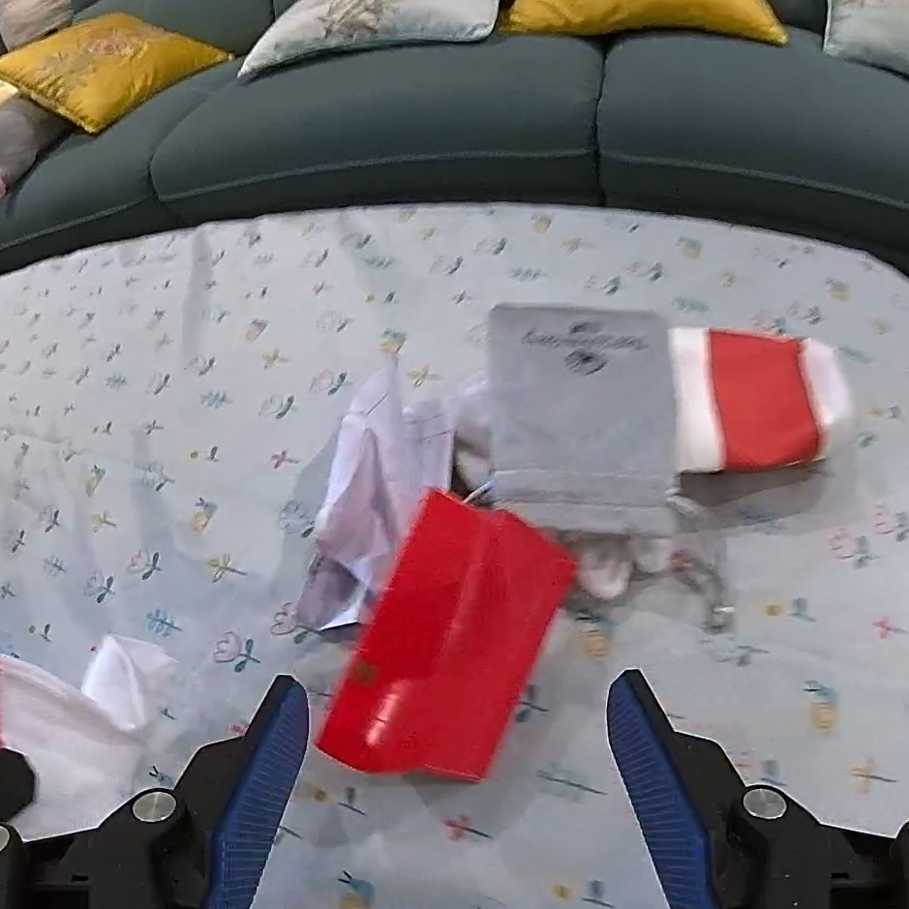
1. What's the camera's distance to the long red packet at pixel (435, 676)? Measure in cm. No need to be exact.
17
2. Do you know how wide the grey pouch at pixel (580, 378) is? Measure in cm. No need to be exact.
7
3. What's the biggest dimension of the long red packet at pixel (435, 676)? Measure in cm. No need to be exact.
9
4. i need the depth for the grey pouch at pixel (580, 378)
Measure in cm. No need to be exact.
22
